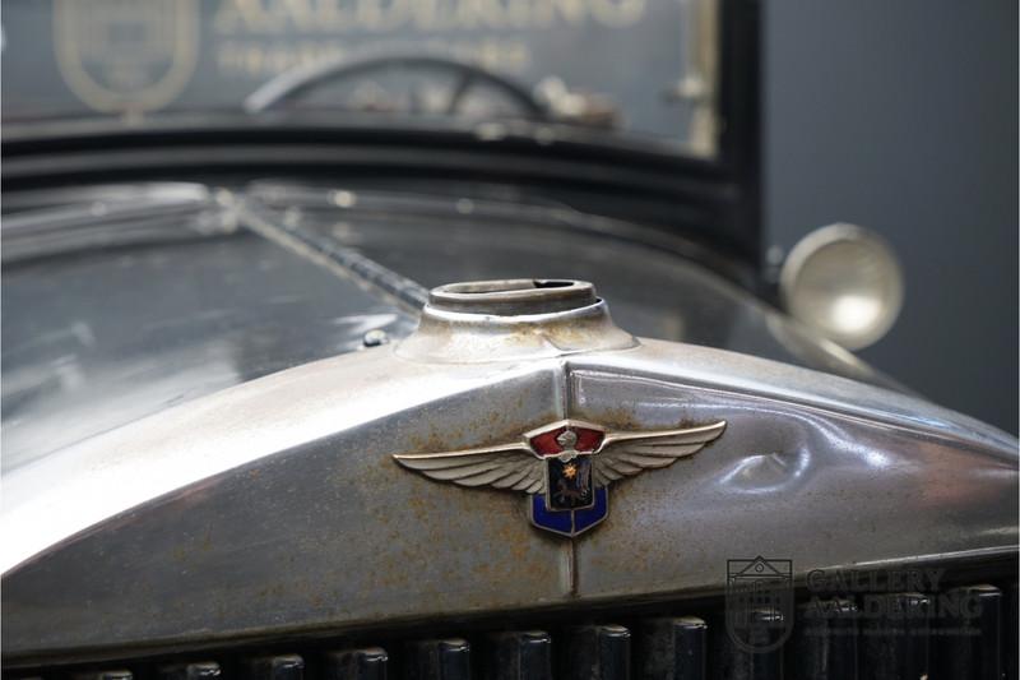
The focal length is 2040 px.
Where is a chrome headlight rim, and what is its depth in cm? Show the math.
Pixel: (810, 257)
Endpoints: (794, 245), (896, 319)
Span in pixels = sqrt((896 - 794)**2 + (319 - 245)**2) = 126 px
Physical span ~ 14.6 cm
Distance = focal length * physical span / span in pixels = 2040 * 14.6 / 126 = 236.4 cm
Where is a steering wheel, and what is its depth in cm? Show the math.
Pixel: (389, 63)
Endpoints: (251, 93), (545, 106)
Span in pixels = sqrt((545 - 251)**2 + (106 - 93)**2) = 294 px
Physical span ~ 38.9 cm
Distance = focal length * physical span / span in pixels = 2040 * 38.9 / 294 = 269.9 cm
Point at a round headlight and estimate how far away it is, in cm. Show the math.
Pixel: (843, 285)
Endpoints: (794, 246), (893, 323)
Span in pixels = sqrt((893 - 794)**2 + (323 - 246)**2) = 125 px
Physical span ~ 14.5 cm
Distance = focal length * physical span / span in pixels = 2040 * 14.5 / 125 = 236.6 cm
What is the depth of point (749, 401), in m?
1.405
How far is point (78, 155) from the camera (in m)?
2.507
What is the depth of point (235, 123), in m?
2.552
